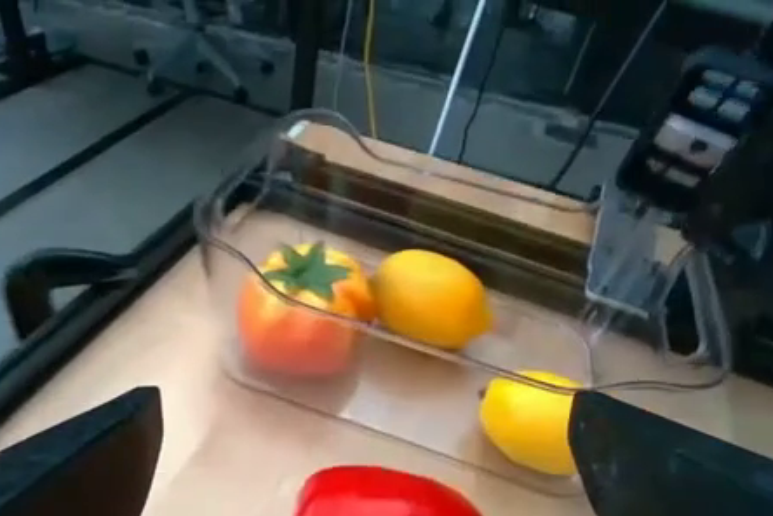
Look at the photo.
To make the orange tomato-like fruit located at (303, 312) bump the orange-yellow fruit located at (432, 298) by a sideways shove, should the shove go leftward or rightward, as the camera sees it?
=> rightward
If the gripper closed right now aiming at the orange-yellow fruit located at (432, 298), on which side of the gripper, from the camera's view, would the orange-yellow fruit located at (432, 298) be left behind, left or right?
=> right
